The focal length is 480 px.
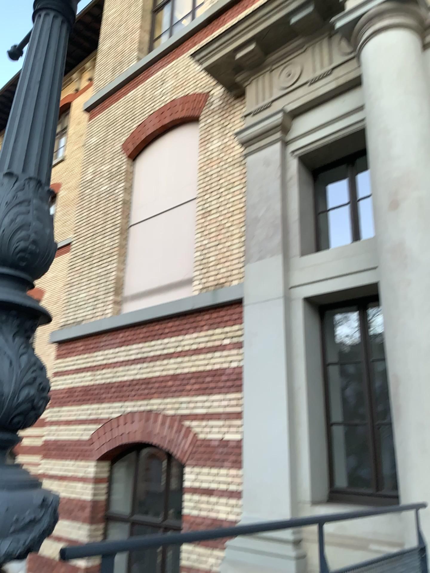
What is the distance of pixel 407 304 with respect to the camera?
10.8 ft

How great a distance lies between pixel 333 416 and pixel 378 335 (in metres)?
0.91

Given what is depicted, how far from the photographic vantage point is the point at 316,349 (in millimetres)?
4910

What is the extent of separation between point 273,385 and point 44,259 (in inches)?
153

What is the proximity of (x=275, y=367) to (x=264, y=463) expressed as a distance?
3.04ft

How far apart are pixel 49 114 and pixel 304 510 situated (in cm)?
408

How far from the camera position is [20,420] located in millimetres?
1032

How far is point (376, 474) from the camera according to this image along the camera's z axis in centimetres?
432

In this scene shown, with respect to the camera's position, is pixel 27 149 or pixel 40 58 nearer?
pixel 27 149

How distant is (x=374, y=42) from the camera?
13.9 feet

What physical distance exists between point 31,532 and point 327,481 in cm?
414

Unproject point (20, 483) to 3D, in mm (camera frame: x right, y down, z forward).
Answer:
(-384, 402, 943)

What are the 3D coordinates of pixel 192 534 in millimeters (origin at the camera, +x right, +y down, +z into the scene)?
(-61, 724, 1356)

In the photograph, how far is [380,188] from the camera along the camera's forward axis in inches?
148

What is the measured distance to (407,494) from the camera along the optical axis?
3.01 metres

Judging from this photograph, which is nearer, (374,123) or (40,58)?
(40,58)

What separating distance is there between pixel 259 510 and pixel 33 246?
4076 mm

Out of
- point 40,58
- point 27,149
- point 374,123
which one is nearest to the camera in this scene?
point 27,149

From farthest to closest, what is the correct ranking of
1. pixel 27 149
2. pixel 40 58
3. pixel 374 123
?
pixel 374 123
pixel 40 58
pixel 27 149

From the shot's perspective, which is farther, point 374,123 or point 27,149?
point 374,123

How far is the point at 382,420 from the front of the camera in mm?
4422

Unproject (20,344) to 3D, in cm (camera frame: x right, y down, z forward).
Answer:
(-43, 14, 105)

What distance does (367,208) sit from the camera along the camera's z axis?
4824 millimetres
